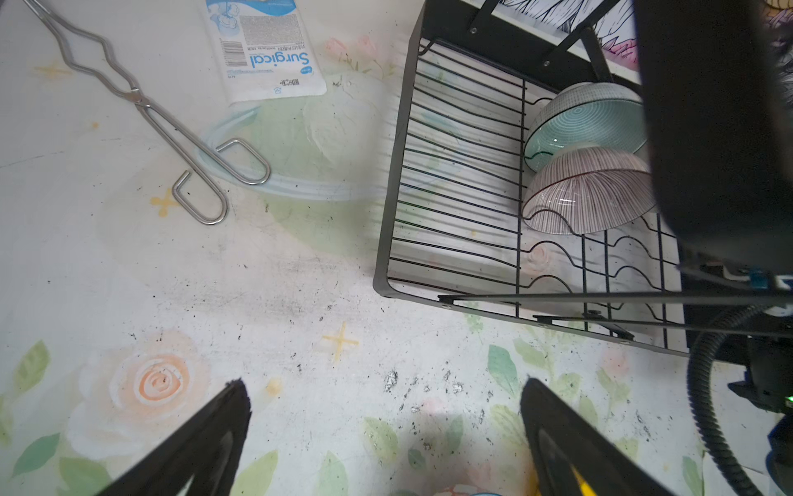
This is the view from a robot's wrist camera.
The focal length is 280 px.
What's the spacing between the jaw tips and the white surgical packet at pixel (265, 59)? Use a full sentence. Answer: Measured from the fingertips, the white surgical packet at pixel (265, 59) is 310 millimetres away.
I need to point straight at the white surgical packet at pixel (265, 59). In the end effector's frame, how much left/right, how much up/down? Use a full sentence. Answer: In the gripper frame, pointing the fingers straight at the white surgical packet at pixel (265, 59) calls for a shift of 118 millimetres left and 113 millimetres up.
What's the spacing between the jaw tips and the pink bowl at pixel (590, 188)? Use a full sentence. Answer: Measured from the fingertips, the pink bowl at pixel (590, 188) is 326 millimetres away.
